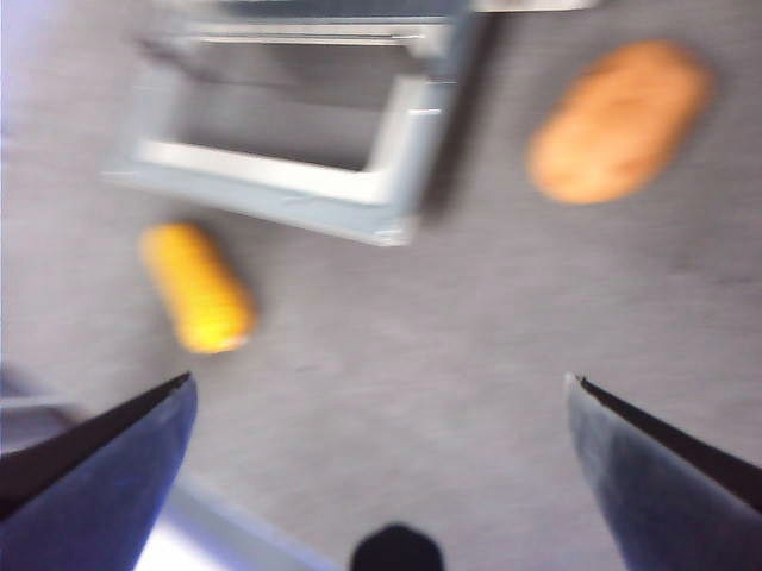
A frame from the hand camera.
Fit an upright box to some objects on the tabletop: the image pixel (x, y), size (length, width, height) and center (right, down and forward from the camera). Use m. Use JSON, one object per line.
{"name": "gray metal frame", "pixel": [378, 205], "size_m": [0.344, 0.162, 0.043], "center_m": [-0.103, -0.137, 0.427]}
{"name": "yellow corn cob", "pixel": [210, 311], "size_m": [0.152, 0.081, 0.038], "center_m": [-0.162, -0.002, 0.445]}

